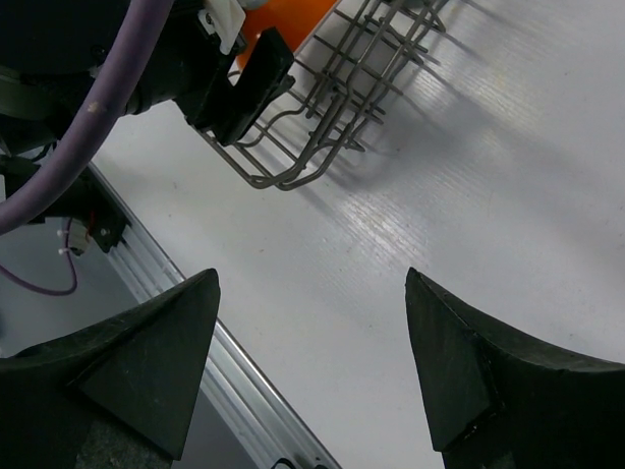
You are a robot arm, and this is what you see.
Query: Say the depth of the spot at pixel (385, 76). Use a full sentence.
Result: From the viewpoint of this photo, the spot at pixel (385, 76) is 0.350 m away.
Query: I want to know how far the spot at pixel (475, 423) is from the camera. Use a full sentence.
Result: In camera coordinates, the spot at pixel (475, 423) has a depth of 0.077 m.
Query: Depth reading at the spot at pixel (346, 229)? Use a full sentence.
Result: The distance from the camera to the spot at pixel (346, 229) is 0.385 m.
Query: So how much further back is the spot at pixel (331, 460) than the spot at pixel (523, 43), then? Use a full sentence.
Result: The camera's distance to the spot at pixel (331, 460) is greater than its distance to the spot at pixel (523, 43) by 0.114 m.
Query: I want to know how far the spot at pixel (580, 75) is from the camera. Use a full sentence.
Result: The spot at pixel (580, 75) is at a depth of 0.275 m.
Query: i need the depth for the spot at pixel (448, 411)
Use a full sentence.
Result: The depth of the spot at pixel (448, 411) is 0.094 m.
